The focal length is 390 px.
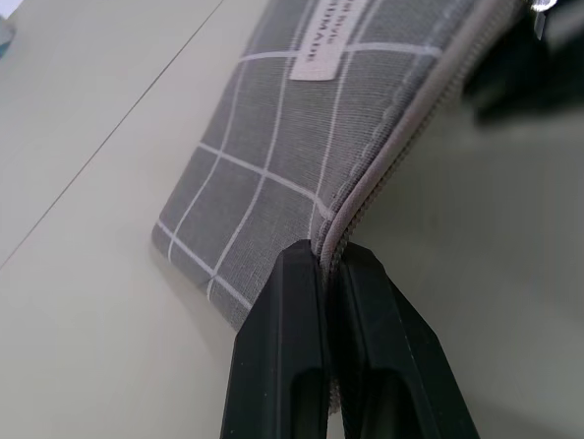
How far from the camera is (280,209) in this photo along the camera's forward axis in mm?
122

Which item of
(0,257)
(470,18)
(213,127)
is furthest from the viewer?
(0,257)

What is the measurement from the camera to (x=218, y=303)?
0.454 ft

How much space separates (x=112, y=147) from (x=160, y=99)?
0.042 m

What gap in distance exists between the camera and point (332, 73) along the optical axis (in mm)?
105

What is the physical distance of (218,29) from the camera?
0.799ft

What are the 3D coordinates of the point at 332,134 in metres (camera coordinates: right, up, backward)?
(0.010, 0.021, -0.098)

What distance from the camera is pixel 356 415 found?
64 mm

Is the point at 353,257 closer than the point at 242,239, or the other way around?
the point at 353,257

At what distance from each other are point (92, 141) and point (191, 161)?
0.104 metres

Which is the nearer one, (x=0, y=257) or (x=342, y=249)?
(x=342, y=249)

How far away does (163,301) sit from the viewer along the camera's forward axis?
0.161 meters

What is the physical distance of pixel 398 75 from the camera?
0.258 ft

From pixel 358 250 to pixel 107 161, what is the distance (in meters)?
0.203

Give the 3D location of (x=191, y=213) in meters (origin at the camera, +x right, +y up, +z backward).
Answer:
(-0.044, 0.003, -0.172)

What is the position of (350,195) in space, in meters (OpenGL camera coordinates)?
(0.012, 0.005, -0.079)

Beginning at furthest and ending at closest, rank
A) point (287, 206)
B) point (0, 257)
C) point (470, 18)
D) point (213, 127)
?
point (0, 257)
point (213, 127)
point (287, 206)
point (470, 18)

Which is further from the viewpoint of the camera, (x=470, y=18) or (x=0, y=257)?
(x=0, y=257)

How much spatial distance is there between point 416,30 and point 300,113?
48 mm

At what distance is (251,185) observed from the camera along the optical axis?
0.144 metres

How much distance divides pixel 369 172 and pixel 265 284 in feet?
0.098

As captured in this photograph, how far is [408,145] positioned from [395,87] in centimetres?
1.2

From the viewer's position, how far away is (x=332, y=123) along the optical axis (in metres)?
0.100
